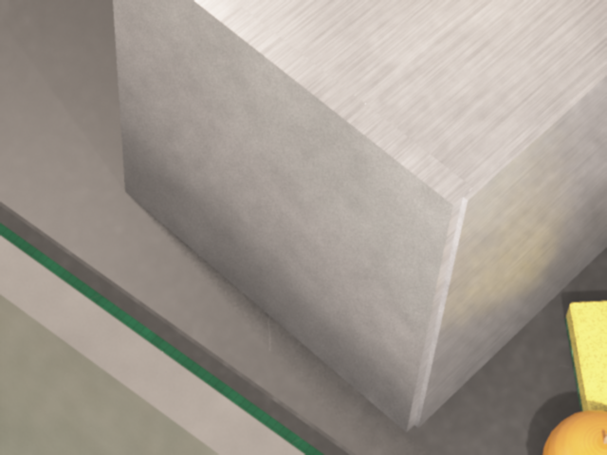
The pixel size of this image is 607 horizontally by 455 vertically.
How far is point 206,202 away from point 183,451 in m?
0.58

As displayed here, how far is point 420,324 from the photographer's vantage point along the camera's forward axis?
3.801ft

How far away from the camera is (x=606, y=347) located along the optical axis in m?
1.29

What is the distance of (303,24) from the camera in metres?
1.10

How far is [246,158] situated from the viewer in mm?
1192

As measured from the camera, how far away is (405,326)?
1176mm

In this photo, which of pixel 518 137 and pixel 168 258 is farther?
pixel 168 258

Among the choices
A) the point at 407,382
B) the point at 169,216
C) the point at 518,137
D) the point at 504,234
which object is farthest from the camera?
the point at 169,216

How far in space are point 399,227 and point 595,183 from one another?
189 mm

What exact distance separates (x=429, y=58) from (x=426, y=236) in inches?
4.17

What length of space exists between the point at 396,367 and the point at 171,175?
0.701 ft

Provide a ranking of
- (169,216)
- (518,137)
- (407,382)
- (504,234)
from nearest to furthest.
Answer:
(518,137) < (504,234) < (407,382) < (169,216)

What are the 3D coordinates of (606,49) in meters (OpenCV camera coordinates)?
(0.181, -0.106, 1.103)

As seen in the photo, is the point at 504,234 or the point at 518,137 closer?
the point at 518,137

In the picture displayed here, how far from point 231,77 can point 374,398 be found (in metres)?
0.27

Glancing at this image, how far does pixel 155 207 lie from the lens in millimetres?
1351

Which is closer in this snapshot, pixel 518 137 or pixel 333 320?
pixel 518 137

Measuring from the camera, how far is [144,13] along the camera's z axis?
116.7 cm

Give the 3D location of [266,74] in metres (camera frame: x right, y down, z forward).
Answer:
(-0.022, -0.091, 1.100)

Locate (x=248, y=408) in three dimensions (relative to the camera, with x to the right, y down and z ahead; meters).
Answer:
(-0.064, 0.207, 2.117)

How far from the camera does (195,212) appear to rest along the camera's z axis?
130.4cm

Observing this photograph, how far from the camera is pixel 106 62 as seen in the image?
1439 mm

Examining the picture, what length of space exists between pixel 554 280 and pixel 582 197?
0.10 m
